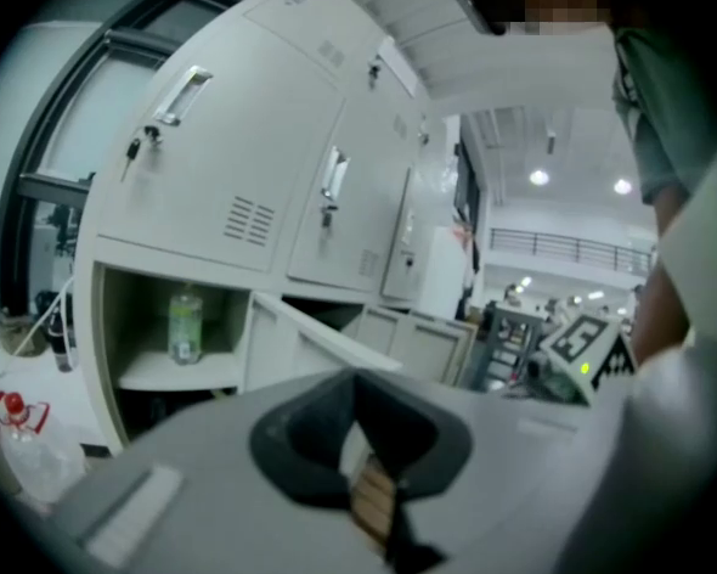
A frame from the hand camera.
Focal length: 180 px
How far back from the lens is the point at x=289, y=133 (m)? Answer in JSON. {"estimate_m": 0.243}
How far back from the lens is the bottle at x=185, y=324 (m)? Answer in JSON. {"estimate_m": 0.269}
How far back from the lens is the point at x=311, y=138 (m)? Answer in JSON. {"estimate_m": 0.273}
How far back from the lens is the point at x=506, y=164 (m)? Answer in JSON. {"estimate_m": 3.781}
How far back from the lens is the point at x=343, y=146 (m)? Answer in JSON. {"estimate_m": 0.323}
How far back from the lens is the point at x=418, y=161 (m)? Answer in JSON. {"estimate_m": 0.543}
